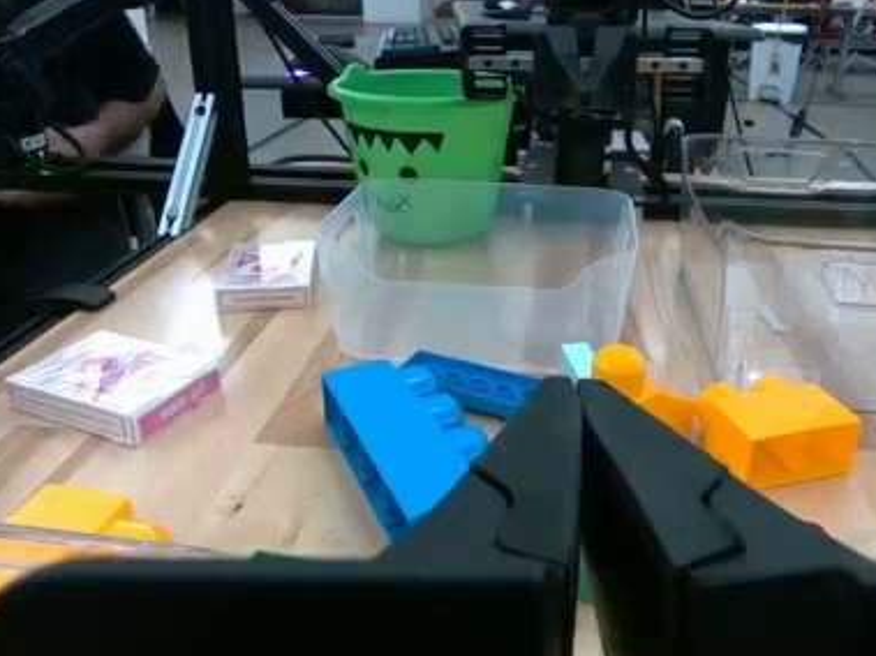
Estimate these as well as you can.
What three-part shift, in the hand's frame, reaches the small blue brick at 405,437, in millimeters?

57 millimeters to the left, 136 millimeters down, 206 millimeters forward

